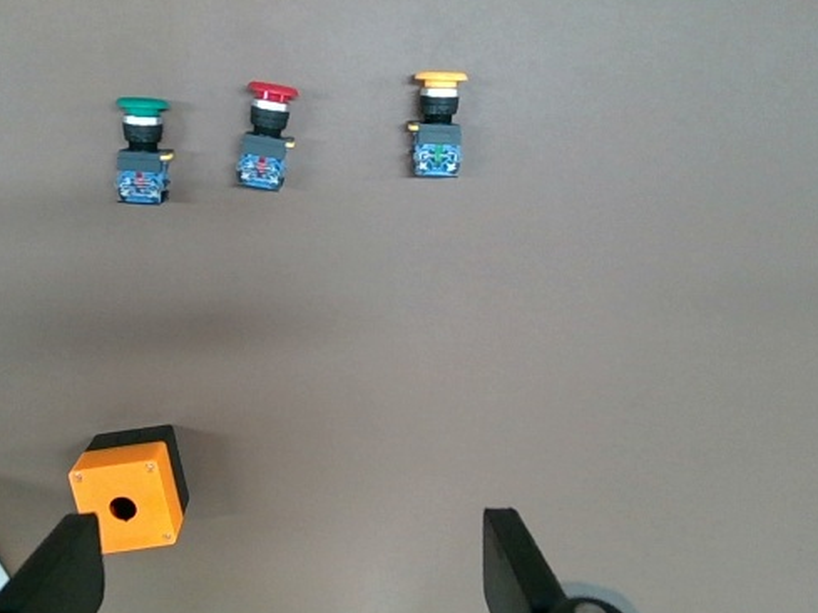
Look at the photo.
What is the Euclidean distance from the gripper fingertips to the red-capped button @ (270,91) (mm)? 367
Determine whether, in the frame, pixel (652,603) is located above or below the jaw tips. below
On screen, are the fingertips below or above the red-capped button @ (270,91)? below
